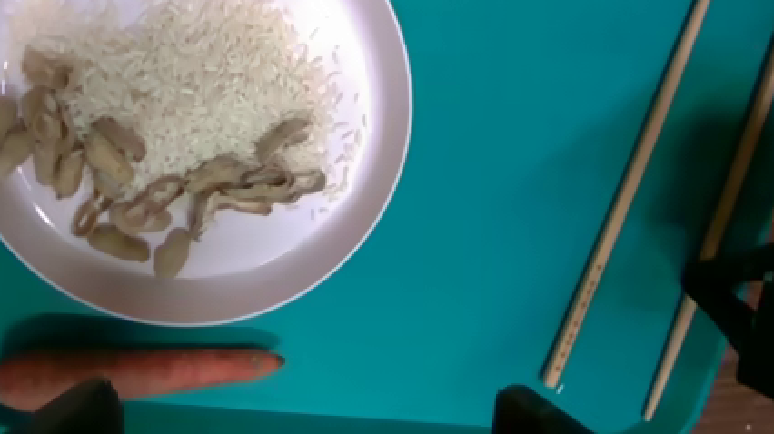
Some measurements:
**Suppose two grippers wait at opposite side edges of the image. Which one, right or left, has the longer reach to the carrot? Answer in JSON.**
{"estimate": "right"}

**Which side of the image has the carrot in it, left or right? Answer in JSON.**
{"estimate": "left"}

